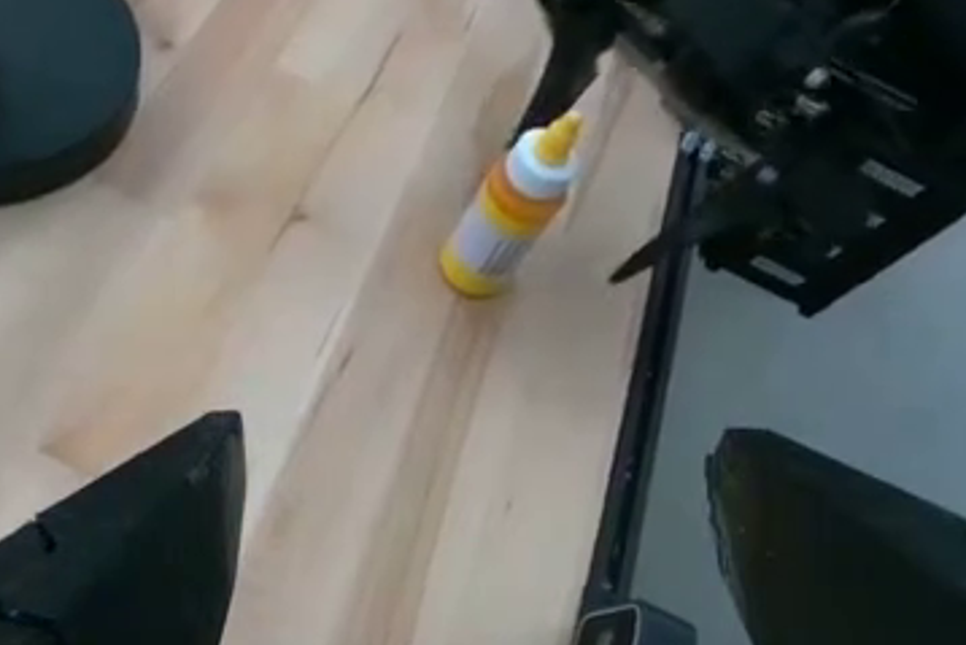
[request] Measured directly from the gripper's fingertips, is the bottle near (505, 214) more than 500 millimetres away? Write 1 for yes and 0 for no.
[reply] 0
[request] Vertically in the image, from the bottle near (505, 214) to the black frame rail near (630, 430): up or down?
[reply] down
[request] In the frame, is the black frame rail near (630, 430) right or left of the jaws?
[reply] right
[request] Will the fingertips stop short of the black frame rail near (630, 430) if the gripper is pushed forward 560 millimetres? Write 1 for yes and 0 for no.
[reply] 0
